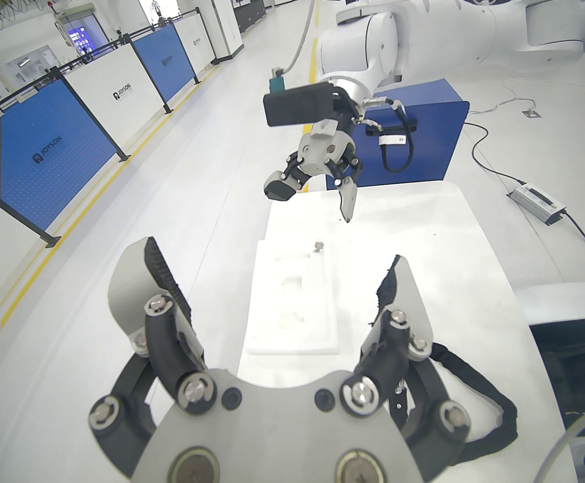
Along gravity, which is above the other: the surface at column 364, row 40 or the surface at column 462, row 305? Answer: The surface at column 364, row 40
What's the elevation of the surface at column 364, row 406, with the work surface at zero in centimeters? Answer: 43.8 cm
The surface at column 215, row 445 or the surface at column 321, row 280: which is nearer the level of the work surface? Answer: The surface at column 321, row 280
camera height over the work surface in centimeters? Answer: 51.4 cm
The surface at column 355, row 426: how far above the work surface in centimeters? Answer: 43.9 cm
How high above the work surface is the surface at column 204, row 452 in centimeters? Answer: 44.9 cm
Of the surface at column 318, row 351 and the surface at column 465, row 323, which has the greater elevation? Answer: The surface at column 318, row 351
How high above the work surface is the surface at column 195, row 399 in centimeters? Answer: 45.0 cm
